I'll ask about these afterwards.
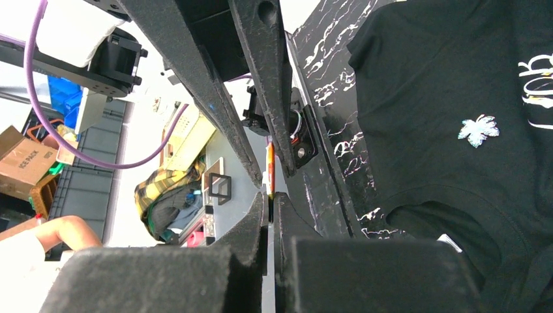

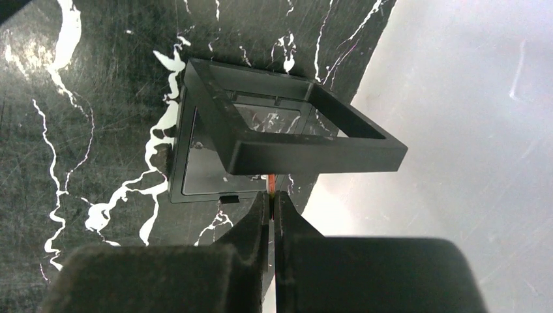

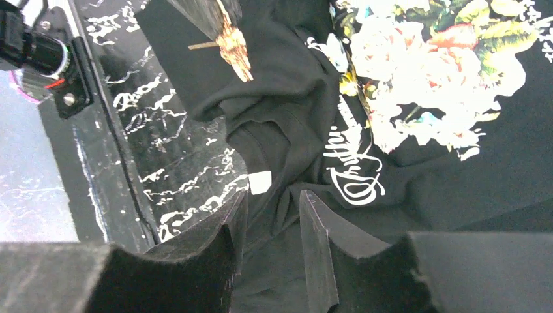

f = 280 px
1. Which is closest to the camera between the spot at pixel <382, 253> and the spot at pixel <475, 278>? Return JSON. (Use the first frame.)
{"answer": "spot at pixel <382, 253>"}
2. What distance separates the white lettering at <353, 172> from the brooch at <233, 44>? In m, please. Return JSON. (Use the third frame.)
{"answer_m": 0.240}
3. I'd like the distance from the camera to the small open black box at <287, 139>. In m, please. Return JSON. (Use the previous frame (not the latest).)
{"answer_m": 0.087}
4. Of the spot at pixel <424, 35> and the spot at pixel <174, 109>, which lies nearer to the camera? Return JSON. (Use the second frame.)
{"answer": "spot at pixel <174, 109>"}
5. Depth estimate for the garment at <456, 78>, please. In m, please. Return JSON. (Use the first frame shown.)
{"answer_m": 0.363}
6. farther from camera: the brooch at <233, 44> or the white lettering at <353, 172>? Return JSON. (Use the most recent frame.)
{"answer": "white lettering"}
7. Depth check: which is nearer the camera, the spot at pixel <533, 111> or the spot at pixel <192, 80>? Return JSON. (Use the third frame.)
{"answer": "spot at pixel <533, 111>"}
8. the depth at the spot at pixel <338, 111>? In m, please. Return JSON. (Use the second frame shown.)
{"answer_m": 0.139}
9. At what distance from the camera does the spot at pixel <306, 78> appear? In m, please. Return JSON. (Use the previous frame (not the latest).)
{"answer_m": 0.152}
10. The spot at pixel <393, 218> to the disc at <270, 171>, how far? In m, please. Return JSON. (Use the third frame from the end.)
{"answer_m": 0.312}
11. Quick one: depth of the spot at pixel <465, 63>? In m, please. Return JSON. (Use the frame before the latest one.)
{"answer_m": 0.151}
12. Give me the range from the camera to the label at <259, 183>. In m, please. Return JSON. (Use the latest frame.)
{"answer_m": 0.360}
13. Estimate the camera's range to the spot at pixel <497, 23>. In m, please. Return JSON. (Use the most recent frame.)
{"answer_m": 0.263}
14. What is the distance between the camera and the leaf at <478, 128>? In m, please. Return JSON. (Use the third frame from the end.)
{"answer_m": 0.329}
